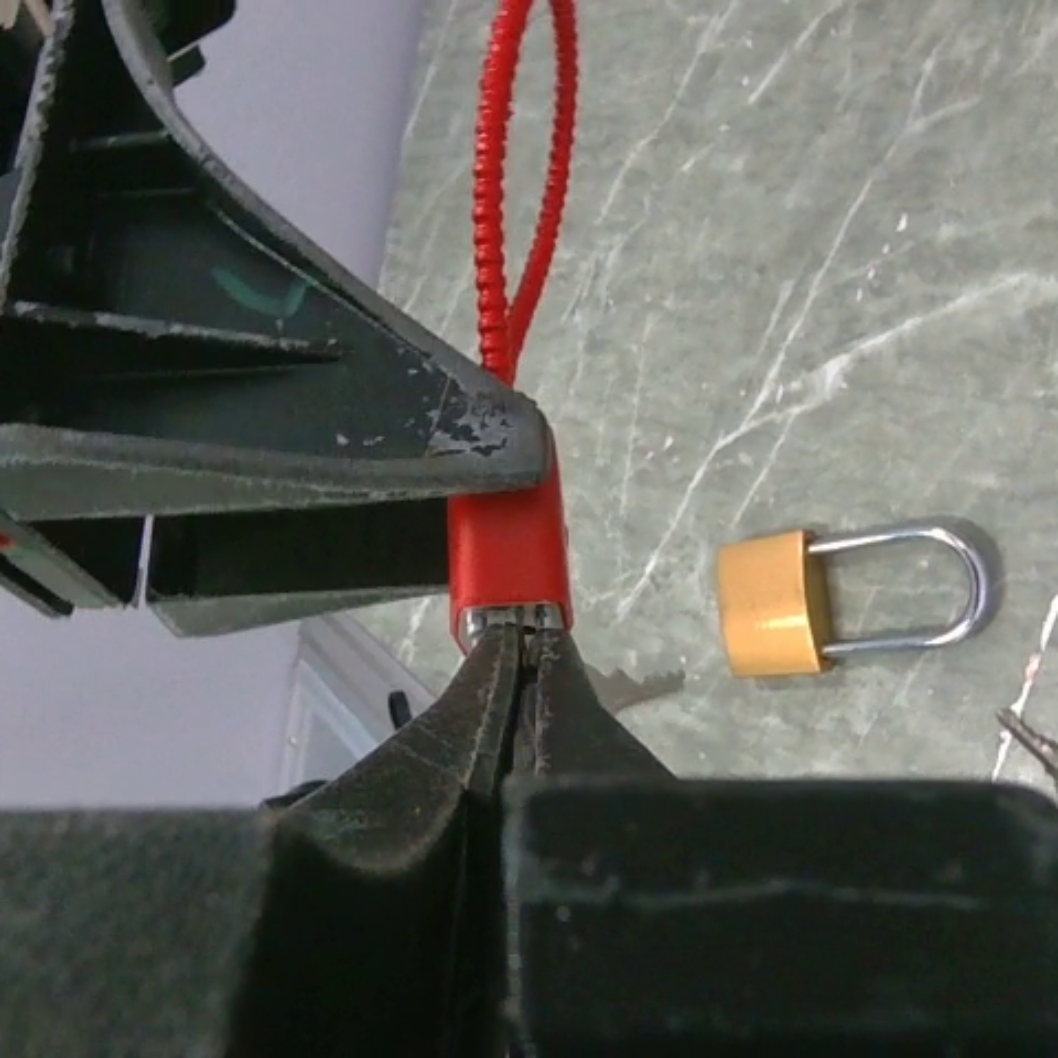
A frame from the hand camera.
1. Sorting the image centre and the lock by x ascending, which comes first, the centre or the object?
the centre
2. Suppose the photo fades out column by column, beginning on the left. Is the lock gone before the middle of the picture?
no
